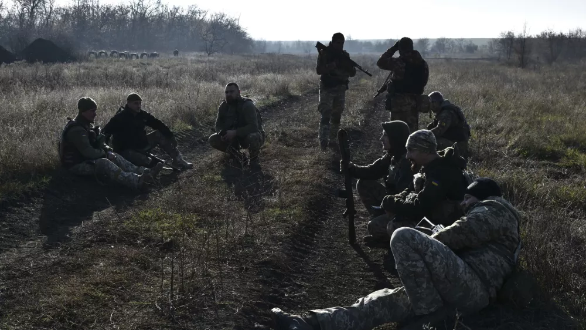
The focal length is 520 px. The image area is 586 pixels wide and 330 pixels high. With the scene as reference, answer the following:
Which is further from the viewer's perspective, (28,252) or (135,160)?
(135,160)

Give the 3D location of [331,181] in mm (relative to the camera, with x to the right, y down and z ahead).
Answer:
(593, 254, 7891)

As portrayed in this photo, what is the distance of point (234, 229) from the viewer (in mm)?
5332

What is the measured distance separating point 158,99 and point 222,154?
18.8 feet

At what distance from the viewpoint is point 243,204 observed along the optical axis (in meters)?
6.59

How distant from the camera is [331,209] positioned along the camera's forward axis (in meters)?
6.77

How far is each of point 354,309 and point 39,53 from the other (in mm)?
38282

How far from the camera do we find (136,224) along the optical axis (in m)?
5.70

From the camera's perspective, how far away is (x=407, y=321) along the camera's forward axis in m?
3.82

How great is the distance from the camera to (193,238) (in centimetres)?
518

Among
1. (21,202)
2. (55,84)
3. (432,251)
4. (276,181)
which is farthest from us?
(55,84)

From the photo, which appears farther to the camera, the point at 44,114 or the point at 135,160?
the point at 44,114

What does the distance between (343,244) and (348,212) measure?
1.20 feet

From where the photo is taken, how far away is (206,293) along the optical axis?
403cm

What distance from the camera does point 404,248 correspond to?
351 cm

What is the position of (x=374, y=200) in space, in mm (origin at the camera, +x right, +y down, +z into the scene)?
(961, 420, 6141)

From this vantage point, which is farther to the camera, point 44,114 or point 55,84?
point 55,84

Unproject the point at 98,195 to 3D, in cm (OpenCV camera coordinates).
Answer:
(-264, 41, 704)

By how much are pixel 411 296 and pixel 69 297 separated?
8.19ft

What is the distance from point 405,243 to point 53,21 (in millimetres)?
82436

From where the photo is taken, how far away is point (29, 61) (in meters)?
32.9

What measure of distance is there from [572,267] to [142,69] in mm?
27916

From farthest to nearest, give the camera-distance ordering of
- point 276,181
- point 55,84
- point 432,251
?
1. point 55,84
2. point 276,181
3. point 432,251
